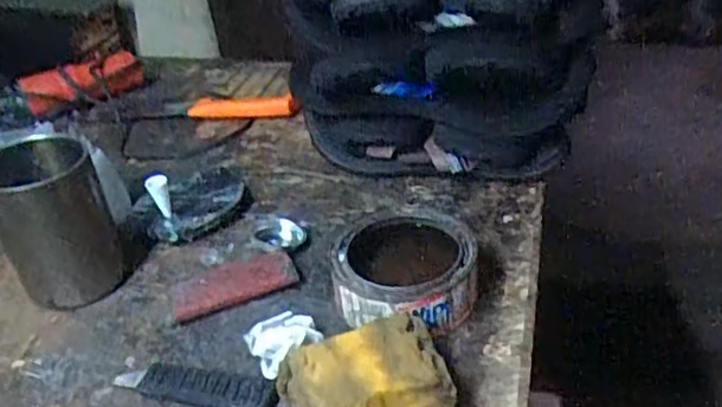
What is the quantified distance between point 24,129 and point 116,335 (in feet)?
1.240

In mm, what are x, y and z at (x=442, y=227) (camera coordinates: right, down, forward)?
(63, 19, 532)

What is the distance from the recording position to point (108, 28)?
930 mm

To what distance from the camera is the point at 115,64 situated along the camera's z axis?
0.847 metres

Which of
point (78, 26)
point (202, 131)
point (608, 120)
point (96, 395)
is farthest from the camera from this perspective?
point (78, 26)

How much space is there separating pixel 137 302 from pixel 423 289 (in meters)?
0.228

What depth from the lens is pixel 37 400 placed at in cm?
48.2

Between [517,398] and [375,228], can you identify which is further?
[375,228]

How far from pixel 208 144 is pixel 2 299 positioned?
0.855ft

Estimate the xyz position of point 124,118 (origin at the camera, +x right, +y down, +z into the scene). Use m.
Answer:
(-0.262, -0.095, 0.817)

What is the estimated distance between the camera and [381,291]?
0.469 m

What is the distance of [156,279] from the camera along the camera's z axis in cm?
57.5

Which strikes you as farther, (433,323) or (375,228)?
(375,228)

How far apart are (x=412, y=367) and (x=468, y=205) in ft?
0.777

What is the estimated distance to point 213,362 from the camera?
49.2cm

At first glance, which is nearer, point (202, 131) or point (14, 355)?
point (14, 355)

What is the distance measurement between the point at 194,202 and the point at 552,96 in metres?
0.324

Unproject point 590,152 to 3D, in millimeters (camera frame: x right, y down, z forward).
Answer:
(211, -47, 624)

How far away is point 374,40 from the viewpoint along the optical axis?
0.574 m

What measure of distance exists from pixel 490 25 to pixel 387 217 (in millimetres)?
178

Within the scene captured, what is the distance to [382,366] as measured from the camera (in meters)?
0.408

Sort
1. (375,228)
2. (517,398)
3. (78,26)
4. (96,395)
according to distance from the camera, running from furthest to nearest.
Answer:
(78,26)
(375,228)
(96,395)
(517,398)

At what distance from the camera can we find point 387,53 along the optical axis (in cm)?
57.8
